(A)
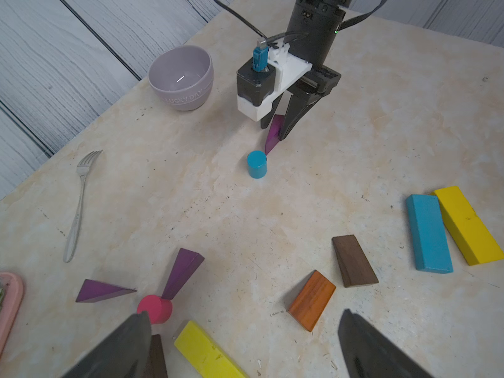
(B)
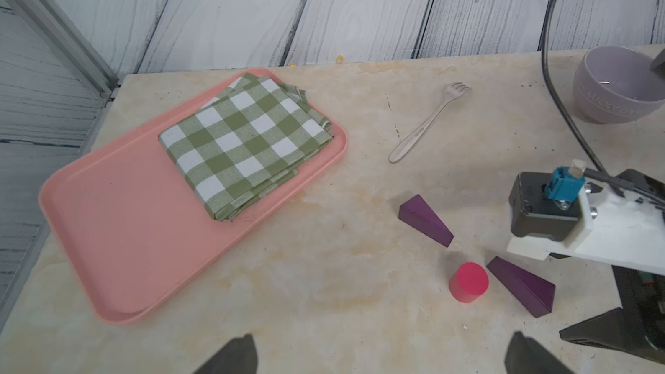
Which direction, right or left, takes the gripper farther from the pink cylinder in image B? left
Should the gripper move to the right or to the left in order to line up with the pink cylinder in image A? left
